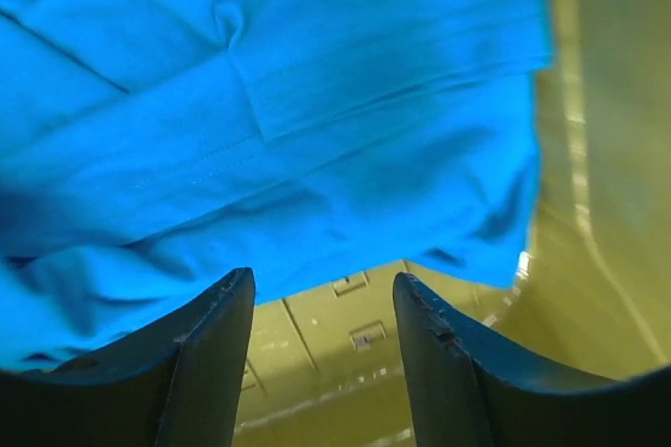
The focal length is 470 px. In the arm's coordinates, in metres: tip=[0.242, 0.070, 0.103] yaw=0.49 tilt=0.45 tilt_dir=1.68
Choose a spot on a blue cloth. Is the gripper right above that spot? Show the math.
Blue cloth: at (178, 107)
Spot straight below the gripper: (307, 234)
Gap right in the image ≈ -0.044 m
Gap up in the image ≈ 0.047 m
Image right, in the arm's axes = (cos(yaw), sin(yaw)) = (cos(0.49), sin(0.49)) = (0.882, 0.471)
Image up, in the arm's axes = (-sin(yaw), cos(yaw)) = (-0.471, 0.882)
Move = gap right × image right + gap up × image up = -0.044 × (0.882, 0.471) + 0.047 × (-0.471, 0.882) = (-0.061, 0.021) m
Goal = tip + move = (0.242, 0.070) + (-0.061, 0.021) = (0.181, 0.091) m
Length of the move = √((-0.061)² + 0.021²) = 0.065 m
Lined up (within 0.02 m)? 0.065 ≥ 0.02, so no
